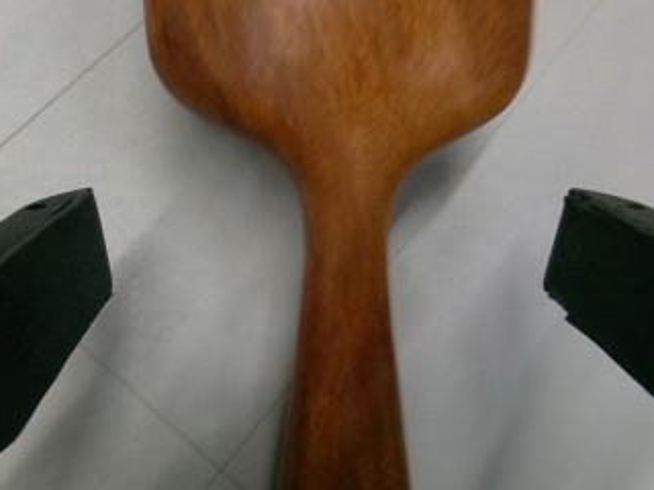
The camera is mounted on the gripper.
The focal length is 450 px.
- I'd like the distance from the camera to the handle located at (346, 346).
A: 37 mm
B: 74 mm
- B: 74 mm
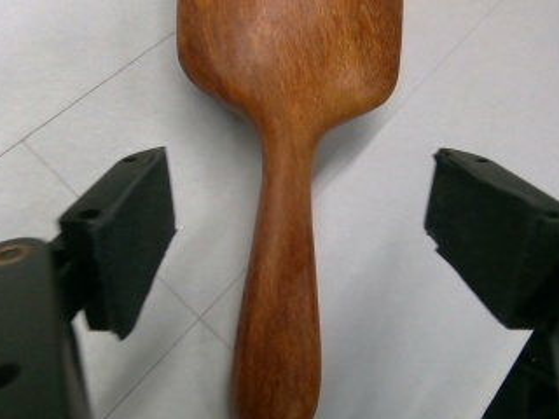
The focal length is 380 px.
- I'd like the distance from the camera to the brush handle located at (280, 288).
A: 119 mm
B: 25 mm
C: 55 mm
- A: 119 mm
